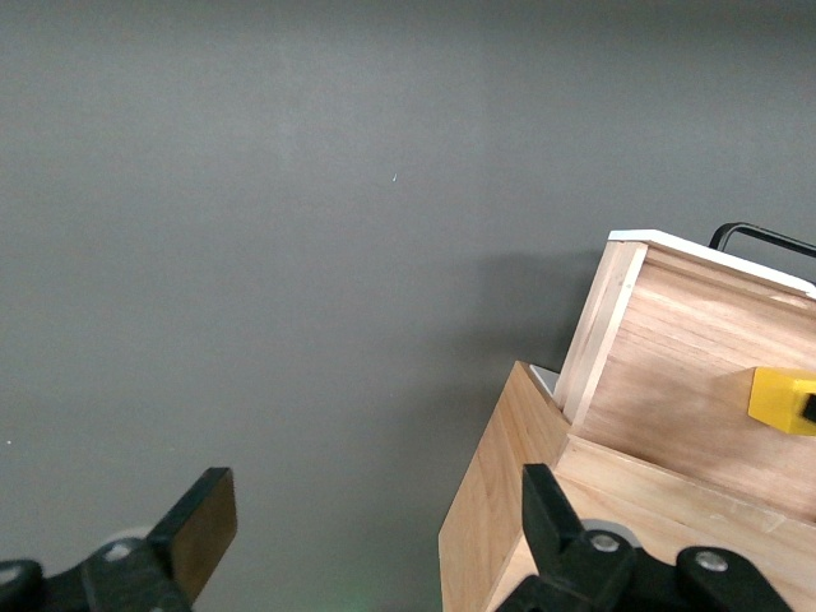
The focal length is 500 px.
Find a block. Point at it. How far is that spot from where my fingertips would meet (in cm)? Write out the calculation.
Where the fingertips would meet: pixel (380, 498), depth: about 16.4 cm
Block: pixel (780, 399), depth: about 42.5 cm
Forward = object depth - fingertip depth = 42.5 - 16.4 = 26.1 cm
Right of the fingertips: about 33.1 cm
Down from the fingertips: about 1.4 cm
Total distance = sqrt(forward^2 + right^2 + down^2) = sqrt(26.1^2 + 33.1^2 + 1.4^2) = 42.2 cm
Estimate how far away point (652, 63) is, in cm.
51.8
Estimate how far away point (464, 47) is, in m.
0.517
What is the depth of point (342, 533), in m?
0.642
